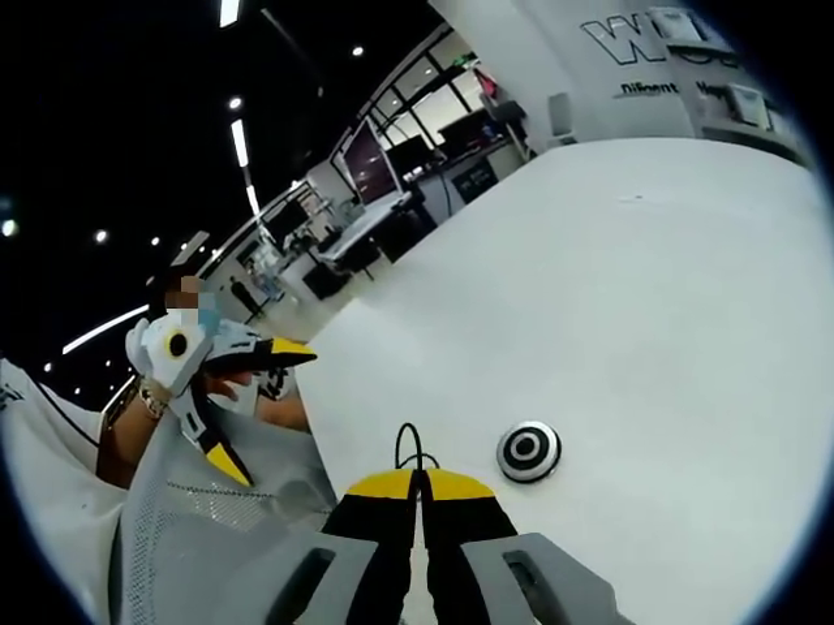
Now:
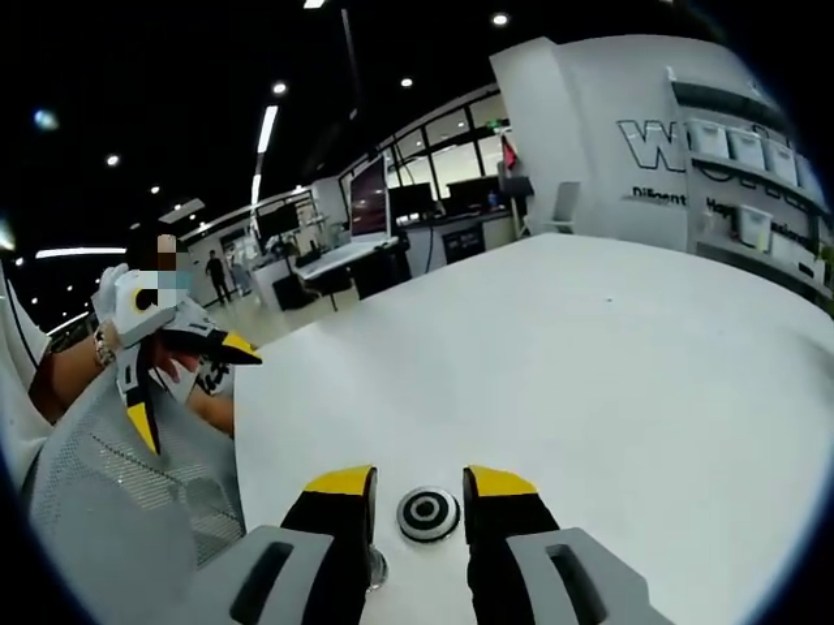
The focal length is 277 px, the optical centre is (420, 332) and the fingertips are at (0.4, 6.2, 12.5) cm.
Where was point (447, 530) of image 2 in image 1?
[551, 465]
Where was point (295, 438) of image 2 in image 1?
[370, 414]
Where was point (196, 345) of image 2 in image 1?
[244, 363]
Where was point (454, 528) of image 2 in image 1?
[556, 463]
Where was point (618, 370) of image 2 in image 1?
[667, 266]
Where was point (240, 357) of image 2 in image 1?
[293, 358]
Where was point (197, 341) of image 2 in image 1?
[244, 359]
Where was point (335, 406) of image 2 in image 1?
[402, 372]
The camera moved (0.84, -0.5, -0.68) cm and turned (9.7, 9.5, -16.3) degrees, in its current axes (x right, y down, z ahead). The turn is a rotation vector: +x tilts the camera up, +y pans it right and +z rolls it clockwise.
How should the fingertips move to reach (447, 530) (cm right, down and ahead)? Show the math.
Same point in image 1: (551, 465)
Lens distortion: too large to triangulate
Depth ≈ 14.3 cm
Right of the camera ≈ 1.7 cm
Down from the camera ≈ 12.7 cm
From the fingertips = (right, down, depth) − fingertips = (1.7, 12.7, 14.3) − (0.4, 6.2, 12.5) = (1.3, 6.5, 1.8) cm
If I closed now, would that point be between the fingertips? no
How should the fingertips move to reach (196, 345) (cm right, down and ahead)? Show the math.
Same point in image 1: (244, 363)
Lens distortion: too large to triangulate
Depth ≈ 21.9 cm
Right of the camera ≈ -23.5 cm
Down from the camera ≈ 1.4 cm
From the fingertips = (right, down, depth) − fingertips = (-23.5, 1.4, 21.9) − (0.4, 6.2, 12.5) = (-23.9, -4.8, 9.4) cm
If I closed now, would that point be between the fingertips? no
